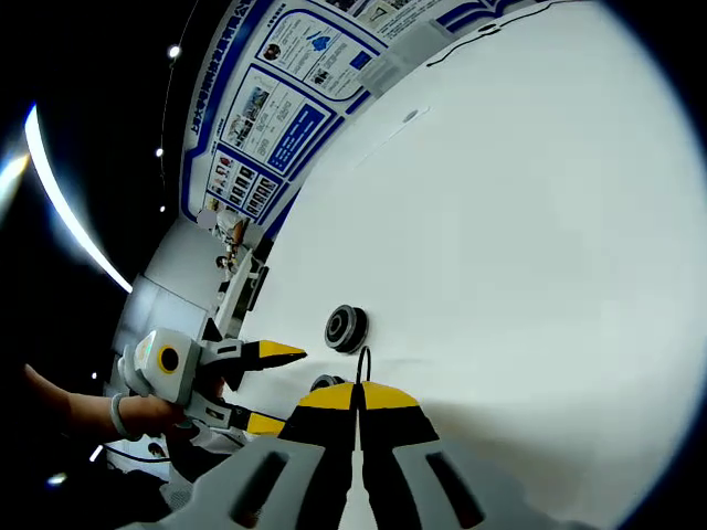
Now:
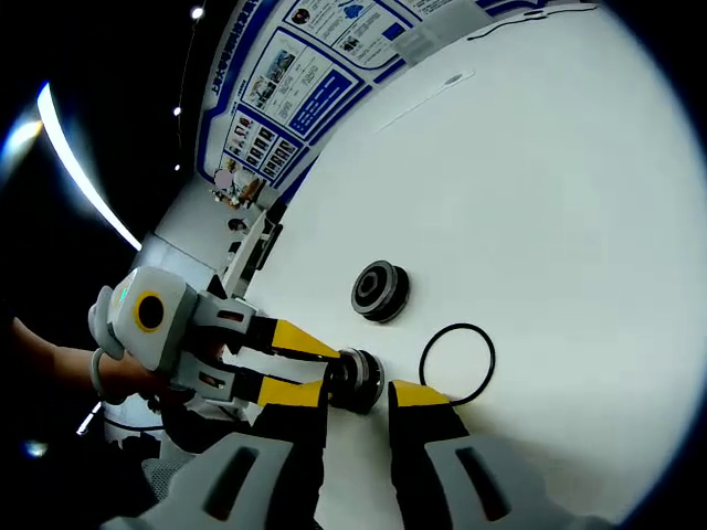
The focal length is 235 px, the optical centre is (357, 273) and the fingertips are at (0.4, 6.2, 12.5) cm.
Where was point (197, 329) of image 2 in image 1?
[204, 368]
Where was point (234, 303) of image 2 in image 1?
[229, 341]
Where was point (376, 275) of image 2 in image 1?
[340, 317]
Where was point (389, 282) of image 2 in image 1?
[350, 321]
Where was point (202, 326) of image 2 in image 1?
[208, 363]
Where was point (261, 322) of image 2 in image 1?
[250, 346]
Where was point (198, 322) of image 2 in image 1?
[204, 363]
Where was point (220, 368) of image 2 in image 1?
[221, 405]
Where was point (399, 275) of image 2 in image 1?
[358, 315]
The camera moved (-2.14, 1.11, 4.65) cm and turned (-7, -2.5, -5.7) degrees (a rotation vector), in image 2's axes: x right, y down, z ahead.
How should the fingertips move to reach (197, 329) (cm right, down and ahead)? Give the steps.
In image 1: (204, 368)
Lens distortion: too large to triangulate
Depth by eye ≈ 14.8 cm
Right of the camera ≈ -12.5 cm
Down from the camera ≈ 4.4 cm
From the fingertips = (right, down, depth) - fingertips = (-12.5, 4.4, 14.8) - (0.4, 6.2, 12.5) = (-12.9, -1.8, 2.3) cm
Between the fingers? no
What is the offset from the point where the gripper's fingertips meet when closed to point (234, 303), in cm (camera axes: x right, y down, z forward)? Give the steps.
In image 1: (229, 341)
Lens distortion: too large to triangulate
Depth by eye ≈ 16.1 cm
Right of the camera ≈ -9.4 cm
Down from the camera ≈ 2.3 cm
From the fingertips = (right, down, depth) - fingertips = (-9.4, 2.3, 16.1) - (0.4, 6.2, 12.5) = (-9.8, -3.9, 3.6) cm
Between the fingers? no
